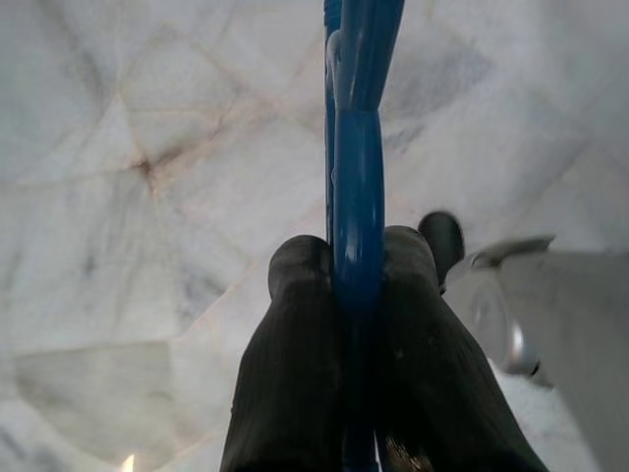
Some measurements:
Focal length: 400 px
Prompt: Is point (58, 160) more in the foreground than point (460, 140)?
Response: no

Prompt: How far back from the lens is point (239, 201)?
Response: roughly 646 mm

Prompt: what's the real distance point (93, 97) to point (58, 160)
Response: roughly 133 mm

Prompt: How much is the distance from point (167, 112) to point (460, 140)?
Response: roughly 478 mm

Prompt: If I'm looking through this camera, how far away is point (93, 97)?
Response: roughly 684 mm

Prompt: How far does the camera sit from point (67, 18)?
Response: roughly 687 mm

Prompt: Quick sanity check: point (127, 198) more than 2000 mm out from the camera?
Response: no

